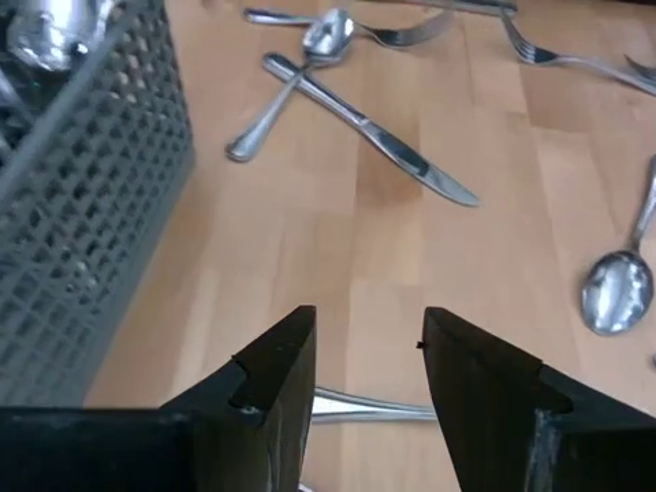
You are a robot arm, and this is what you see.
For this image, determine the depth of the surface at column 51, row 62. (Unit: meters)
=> 0.18 metres
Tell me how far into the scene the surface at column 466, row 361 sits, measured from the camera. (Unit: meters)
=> 0.08 metres
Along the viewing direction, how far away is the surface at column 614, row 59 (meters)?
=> 0.42 metres
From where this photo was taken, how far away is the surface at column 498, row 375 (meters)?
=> 0.07 metres
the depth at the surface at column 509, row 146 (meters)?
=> 0.35 metres
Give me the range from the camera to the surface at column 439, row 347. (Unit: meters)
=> 0.09 metres
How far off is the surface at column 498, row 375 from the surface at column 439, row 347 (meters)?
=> 0.02 metres
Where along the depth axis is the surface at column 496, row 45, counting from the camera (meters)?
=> 0.41 metres
